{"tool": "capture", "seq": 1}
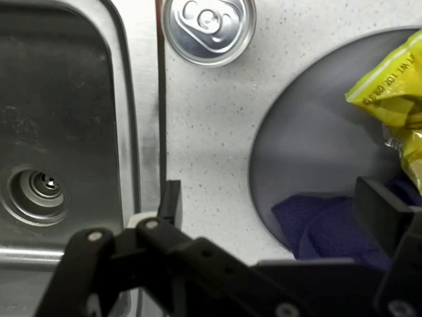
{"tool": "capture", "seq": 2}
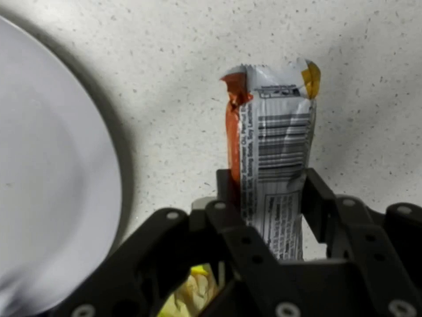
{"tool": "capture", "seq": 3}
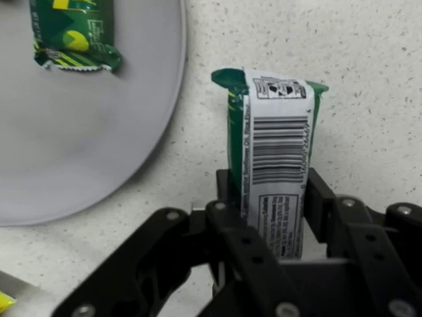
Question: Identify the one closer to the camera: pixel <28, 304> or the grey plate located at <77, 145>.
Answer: the grey plate located at <77, 145>

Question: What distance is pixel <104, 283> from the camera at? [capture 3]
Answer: 86 millimeters

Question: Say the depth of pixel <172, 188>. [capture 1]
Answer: 149 millimeters

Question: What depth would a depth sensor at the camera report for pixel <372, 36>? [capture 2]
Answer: 240 millimeters

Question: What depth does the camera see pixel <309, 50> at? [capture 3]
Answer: 210 millimeters

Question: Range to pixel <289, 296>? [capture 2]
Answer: 73 millimeters

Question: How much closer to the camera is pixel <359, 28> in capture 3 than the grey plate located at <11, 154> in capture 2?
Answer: 37 millimeters

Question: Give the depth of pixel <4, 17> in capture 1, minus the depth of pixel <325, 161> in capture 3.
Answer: 144 millimeters

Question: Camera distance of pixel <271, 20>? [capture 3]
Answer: 204 millimeters

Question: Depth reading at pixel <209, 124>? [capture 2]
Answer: 252 millimeters

